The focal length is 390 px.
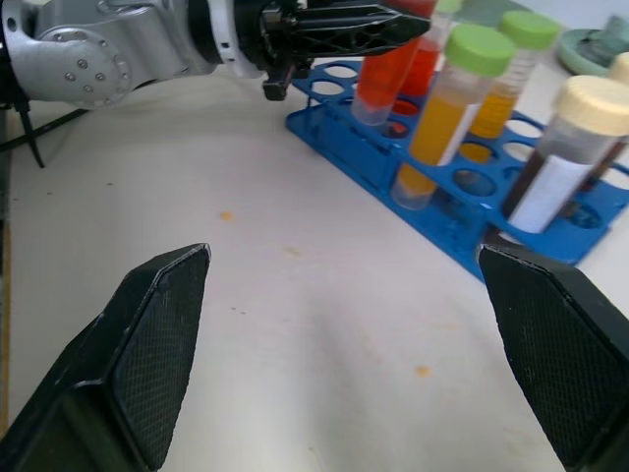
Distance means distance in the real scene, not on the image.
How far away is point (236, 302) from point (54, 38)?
7.12 inches

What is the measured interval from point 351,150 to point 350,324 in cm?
13.1

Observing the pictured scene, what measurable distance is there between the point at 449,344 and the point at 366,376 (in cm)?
5.1

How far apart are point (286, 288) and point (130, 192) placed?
0.429 ft

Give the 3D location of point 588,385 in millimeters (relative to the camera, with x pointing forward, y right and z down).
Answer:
(63, 45, 25)

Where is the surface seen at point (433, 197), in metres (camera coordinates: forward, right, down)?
(0.277, 0.088, -0.028)

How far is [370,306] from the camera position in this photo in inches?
8.65

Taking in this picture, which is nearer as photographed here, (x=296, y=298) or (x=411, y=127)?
(x=296, y=298)

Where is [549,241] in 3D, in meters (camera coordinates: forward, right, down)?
(0.207, 0.129, 0.003)

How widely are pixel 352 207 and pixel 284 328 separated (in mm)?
108

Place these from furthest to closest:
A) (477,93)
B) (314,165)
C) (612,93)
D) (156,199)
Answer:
(314,165) > (156,199) > (477,93) > (612,93)

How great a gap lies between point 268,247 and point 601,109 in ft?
0.588

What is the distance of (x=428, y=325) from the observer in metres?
0.214

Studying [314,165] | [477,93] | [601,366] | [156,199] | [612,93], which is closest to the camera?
[601,366]

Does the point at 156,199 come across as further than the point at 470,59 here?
Yes

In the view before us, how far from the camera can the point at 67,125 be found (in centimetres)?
30.8

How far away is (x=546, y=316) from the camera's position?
73mm

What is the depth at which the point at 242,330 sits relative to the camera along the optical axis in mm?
201

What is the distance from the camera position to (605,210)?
0.758 ft

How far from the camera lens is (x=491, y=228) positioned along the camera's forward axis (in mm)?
225

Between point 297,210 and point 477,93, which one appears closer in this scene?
point 477,93

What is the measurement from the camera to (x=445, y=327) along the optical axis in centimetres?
21.4

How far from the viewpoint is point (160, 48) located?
0.775 feet
